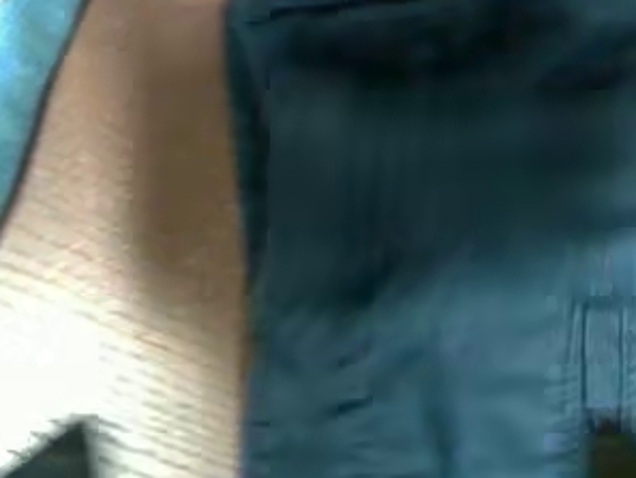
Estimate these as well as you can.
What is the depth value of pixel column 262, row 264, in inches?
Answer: 7.6 inches
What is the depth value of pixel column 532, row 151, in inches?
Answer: 8.0 inches
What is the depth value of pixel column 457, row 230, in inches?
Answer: 7.9 inches
